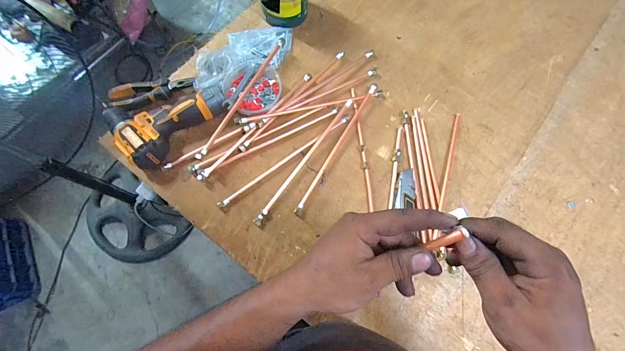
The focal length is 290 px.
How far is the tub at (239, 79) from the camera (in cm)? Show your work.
Opposite edges: (221, 88), (282, 88)
Actual size ≈ 12.2 cm
Size in the image = 282 - 221 = 61 px
Distance = focal length * actual size / size in the image = 290 * 12.2 / 61 = 58.0 cm
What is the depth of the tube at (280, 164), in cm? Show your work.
Opposite edges: (219, 207), (349, 118)
Actual size ≈ 30.3 cm
Size in the image = sqrt((349 - 219)^2 + (207 - 118)^2) = 158 px
Distance = focal length * actual size / size in the image = 290 * 30.3 / 158 = 55.6 cm
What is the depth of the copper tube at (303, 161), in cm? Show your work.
Opposite edges: (351, 99), (256, 225)
Actual size ≈ 30.2 cm
Size in the image = sqrt((351 - 256)^2 + (225 - 99)^2) = 158 px
Distance = focal length * actual size / size in the image = 290 * 30.2 / 158 = 55.4 cm
